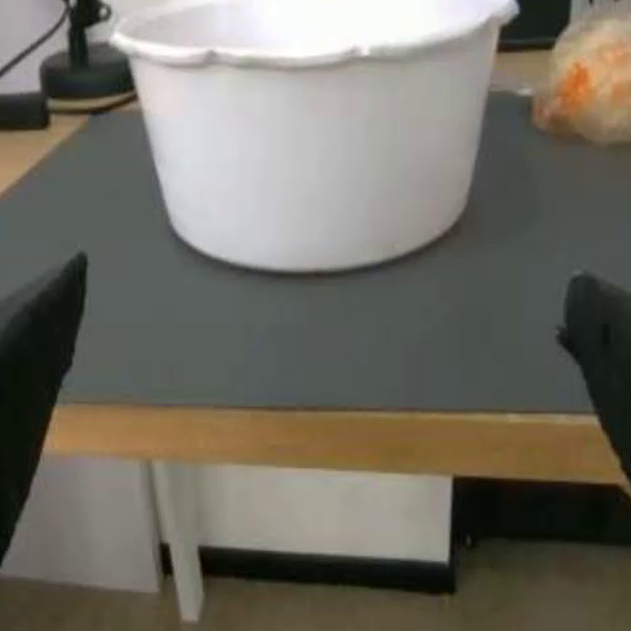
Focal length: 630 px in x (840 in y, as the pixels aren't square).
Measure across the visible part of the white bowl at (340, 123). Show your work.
True size ≈ 18.4 cm
Opposite edges: (147, 131), (483, 118)
Size in pixels = √((483 - 147)² + (131 - 118)²) = 336 px
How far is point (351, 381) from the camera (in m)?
0.267
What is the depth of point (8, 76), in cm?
91.5
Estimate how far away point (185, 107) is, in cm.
31.2
